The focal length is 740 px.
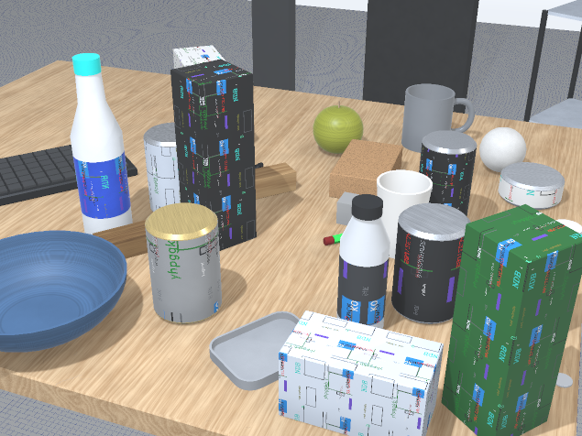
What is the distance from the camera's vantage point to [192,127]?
0.842m

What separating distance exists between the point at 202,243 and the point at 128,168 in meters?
0.384

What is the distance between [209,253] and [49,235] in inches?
8.38

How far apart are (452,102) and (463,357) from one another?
594mm

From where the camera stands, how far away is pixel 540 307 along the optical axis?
573mm

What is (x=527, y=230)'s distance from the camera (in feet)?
1.897

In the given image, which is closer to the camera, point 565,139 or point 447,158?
point 447,158

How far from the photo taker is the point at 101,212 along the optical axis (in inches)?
35.16

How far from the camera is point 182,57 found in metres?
1.071

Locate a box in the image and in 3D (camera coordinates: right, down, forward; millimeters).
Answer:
(363, 167), at (101, -71, 1034)

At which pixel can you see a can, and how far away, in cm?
[428,262], 74.3 cm

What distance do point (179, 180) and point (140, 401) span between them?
0.315 meters

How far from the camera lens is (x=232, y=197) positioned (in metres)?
0.886

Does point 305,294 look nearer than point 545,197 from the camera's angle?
Yes

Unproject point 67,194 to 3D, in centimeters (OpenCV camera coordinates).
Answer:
(-31.3, -3.3, 103.7)

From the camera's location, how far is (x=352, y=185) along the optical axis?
3.328ft

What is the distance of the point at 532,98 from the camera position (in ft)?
6.391

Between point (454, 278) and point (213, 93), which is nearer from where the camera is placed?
point (454, 278)

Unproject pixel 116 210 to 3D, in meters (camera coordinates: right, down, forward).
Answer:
(-0.211, -0.009, 0.899)
